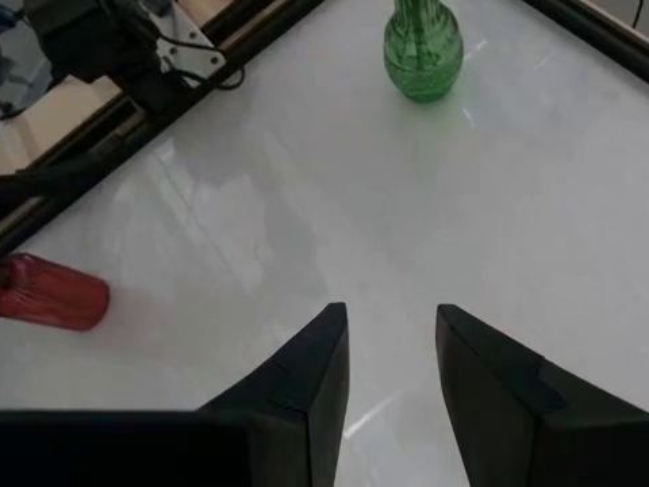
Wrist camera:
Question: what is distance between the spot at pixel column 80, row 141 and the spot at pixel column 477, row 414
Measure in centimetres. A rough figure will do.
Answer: 59 centimetres

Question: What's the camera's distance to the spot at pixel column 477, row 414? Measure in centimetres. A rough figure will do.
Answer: 8 centimetres

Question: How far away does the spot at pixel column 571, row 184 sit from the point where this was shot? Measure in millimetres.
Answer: 375 millimetres

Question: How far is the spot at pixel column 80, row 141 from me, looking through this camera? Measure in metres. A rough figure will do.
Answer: 0.55 metres

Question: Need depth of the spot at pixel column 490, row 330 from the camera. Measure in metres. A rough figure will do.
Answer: 0.09 metres

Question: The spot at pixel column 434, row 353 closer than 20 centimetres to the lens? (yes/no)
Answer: No

